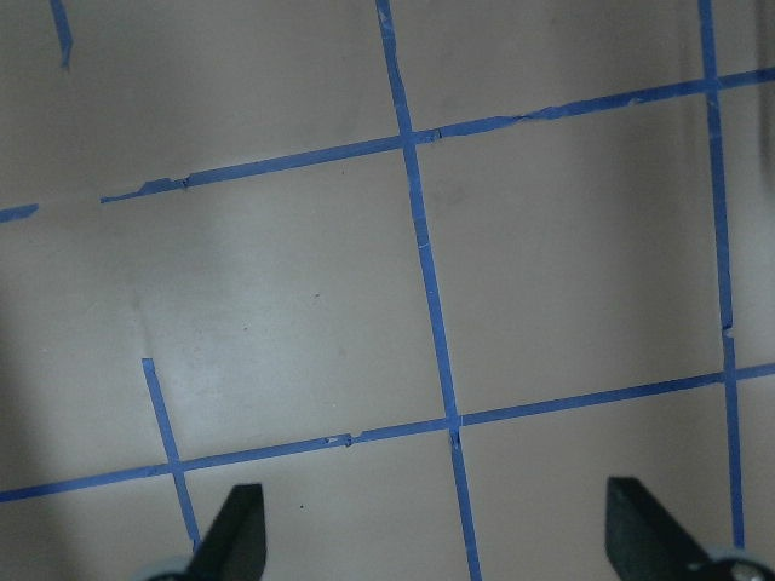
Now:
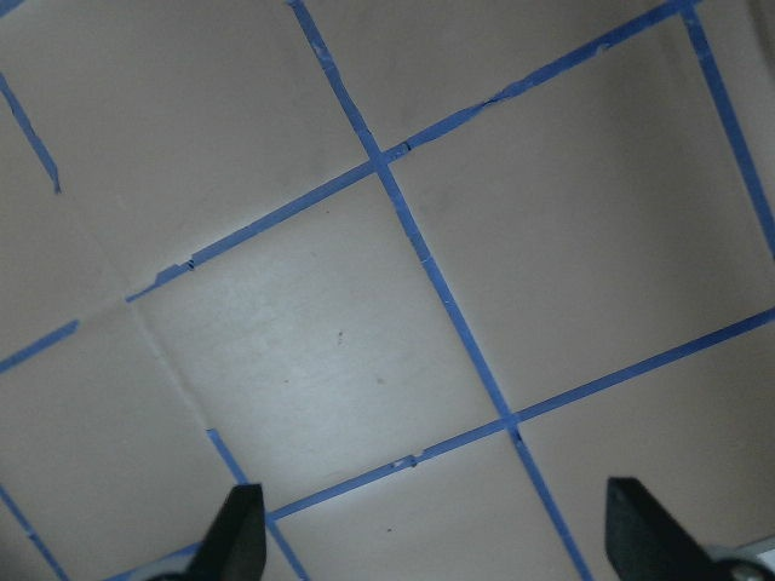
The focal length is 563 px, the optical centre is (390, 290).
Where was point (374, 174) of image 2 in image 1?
[399, 150]
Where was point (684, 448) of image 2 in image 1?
[601, 485]
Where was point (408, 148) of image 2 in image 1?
[440, 135]
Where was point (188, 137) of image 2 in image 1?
[225, 55]
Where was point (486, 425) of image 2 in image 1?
[430, 421]
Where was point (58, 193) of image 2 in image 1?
[64, 67]
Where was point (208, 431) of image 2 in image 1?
[144, 360]
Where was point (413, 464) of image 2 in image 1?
[348, 443]
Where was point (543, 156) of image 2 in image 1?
[556, 181]
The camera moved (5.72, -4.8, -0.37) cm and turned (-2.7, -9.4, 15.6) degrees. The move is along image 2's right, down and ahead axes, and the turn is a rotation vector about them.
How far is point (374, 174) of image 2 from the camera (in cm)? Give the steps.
Same point in image 1: (399, 150)
Lens distortion: small
With the camera's turn undone = (399, 150) rotated by (2.7, 9.4, -15.6) degrees = (449, 110)
Disparity in x = 449 - 374 = 75 px
Pixels from centre = 449 - 390 = 59 px
Depth = (focal length * move right - pixels from centre * move ahead) / disparity = (563 * 5.72 - 59 * (-0.37)) / 75 = (3220.36 - (-21.83)) / 75 = 3242.19 / 75 = 43.2 cm
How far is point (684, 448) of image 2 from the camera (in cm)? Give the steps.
Same point in image 1: (601, 485)
Lens distortion: small
With the camera's turn undone = (601, 485) rotated by (2.7, 9.4, -15.6) degrees = (756, 390)
Disparity in x = 756 - 684 = 72 px
Pixels from centre = 756 - 390 = 366 px
Depth = (focal length * move right - pixels from centre * move ahead) / disparity = (563 * 5.72 - 366 * (-0.37)) / 72 = (3220.36 - (-135.42)) / 72 = 3355.78 / 72 = 46.6 cm
